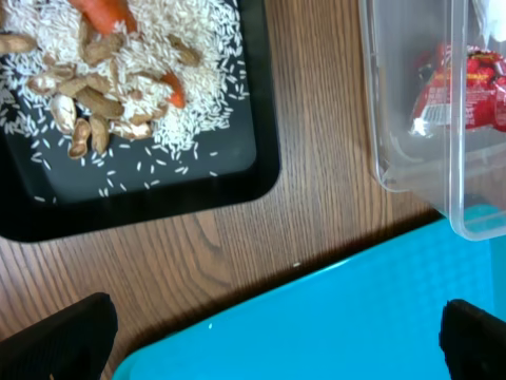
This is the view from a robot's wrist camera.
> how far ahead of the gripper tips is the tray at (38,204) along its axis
14.4 cm
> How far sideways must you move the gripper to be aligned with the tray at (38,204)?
left by 17.4 cm
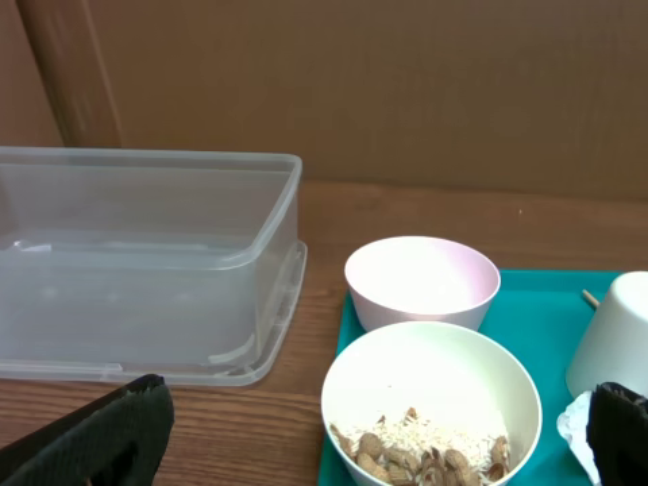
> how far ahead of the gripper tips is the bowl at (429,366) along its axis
15.4 cm
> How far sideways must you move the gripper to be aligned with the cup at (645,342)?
right by 15.4 cm
